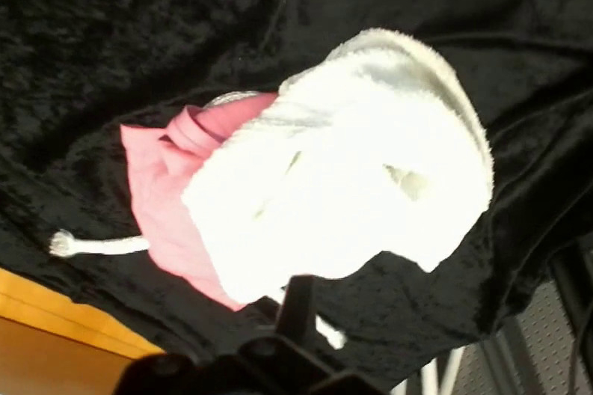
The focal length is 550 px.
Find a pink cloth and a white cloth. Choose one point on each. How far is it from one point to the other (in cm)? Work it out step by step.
Pink cloth: at (167, 159), depth ≈ 39.9 cm
White cloth: at (349, 176), depth ≈ 34.4 cm
Difference across the image ≈ 13.5 cm
Depth difference = 39.9 - 34.4 = 5.5 cm
Distance = sqrt(difference across the image^2 + depth difference^2) = sqrt(13.5^2 + 5.5^2) = 14.6 cm
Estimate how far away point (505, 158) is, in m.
0.418
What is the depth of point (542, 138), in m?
0.406
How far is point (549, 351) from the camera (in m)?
1.214
